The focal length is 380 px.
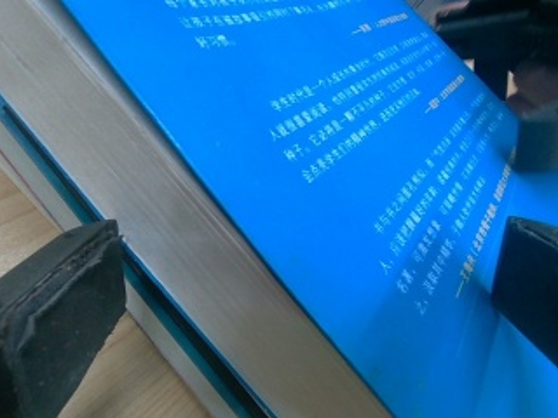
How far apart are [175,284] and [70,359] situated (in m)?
0.023

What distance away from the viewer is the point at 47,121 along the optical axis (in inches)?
3.05

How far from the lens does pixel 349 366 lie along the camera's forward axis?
0.220 feet

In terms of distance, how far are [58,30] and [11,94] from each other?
1.11 inches

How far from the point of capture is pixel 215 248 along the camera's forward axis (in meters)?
0.065

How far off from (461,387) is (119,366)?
120 mm

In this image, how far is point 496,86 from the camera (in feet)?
0.697

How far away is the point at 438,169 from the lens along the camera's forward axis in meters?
0.109

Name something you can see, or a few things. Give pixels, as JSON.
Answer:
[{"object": "cover", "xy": [351, 157]}]

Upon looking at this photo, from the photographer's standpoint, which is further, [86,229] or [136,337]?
[136,337]

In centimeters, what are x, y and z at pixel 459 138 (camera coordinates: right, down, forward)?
(6.3, -2.5, 13.4)

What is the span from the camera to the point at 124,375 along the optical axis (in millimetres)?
139

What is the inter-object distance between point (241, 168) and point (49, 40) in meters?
0.041

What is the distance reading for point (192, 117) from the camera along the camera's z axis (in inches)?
2.55

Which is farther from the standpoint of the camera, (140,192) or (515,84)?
(515,84)

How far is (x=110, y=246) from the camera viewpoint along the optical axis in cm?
7.7

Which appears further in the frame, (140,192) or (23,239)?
(23,239)

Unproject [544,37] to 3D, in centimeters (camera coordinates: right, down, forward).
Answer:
(12.7, -8.2, 18.4)
